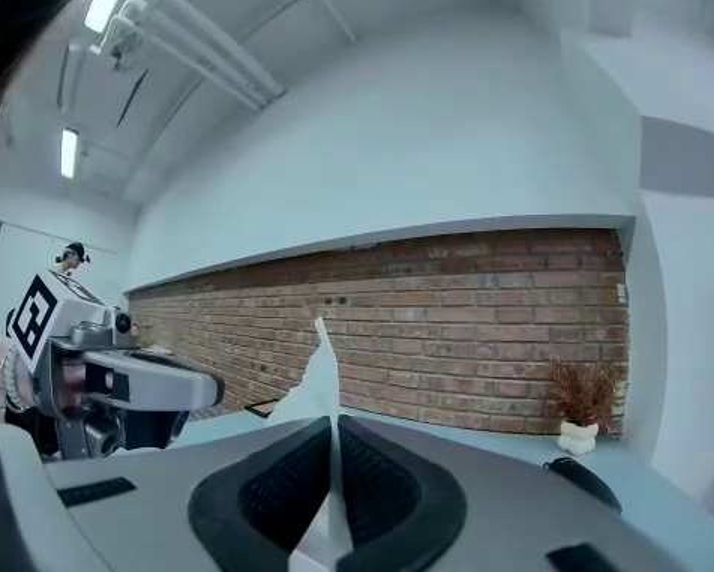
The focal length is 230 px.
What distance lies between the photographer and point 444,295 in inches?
31.22

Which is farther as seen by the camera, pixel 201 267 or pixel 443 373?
pixel 201 267

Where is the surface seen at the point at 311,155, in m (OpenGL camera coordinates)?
(-0.226, 0.682, -1.089)

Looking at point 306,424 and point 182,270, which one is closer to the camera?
point 306,424

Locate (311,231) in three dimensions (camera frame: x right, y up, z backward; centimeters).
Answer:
(-19.5, 23.6, -96.1)

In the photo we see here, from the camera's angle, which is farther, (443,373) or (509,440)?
(443,373)

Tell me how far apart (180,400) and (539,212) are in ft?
2.881

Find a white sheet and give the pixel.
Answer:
[321, 373]

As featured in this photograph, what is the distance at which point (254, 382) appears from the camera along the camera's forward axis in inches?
43.55

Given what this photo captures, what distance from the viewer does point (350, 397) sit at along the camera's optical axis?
0.850 metres

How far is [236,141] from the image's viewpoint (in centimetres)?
159.7

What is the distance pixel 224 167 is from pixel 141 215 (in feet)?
10.592

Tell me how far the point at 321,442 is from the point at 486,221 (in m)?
0.779

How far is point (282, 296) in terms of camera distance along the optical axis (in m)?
1.141

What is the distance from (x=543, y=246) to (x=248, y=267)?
1473 mm

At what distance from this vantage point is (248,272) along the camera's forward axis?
131.8 centimetres

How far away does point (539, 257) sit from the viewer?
67.4 cm

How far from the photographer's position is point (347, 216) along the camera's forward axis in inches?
35.19
